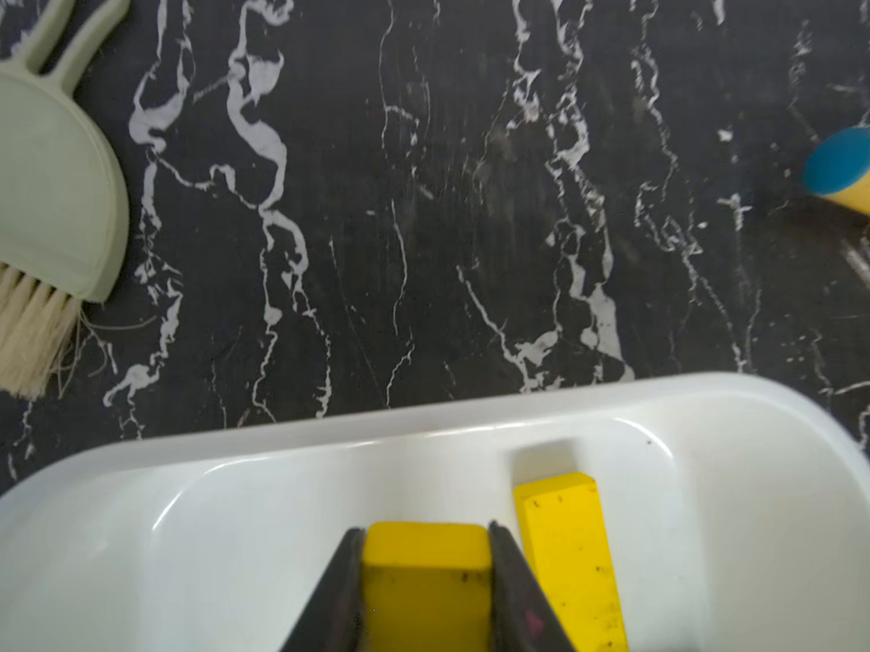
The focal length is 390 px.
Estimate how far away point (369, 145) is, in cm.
16.7
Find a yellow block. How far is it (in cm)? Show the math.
Pixel: (426, 563)
Opposite edges: (365, 603), (490, 603)
Size in pixels = 490 - 365 = 125 px
True size: about 2.5 cm
Distance = focal length * true size / size in pixels = 390 * 2.5 / 125 = 7.8 cm
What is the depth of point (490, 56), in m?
0.174
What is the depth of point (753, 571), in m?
0.133
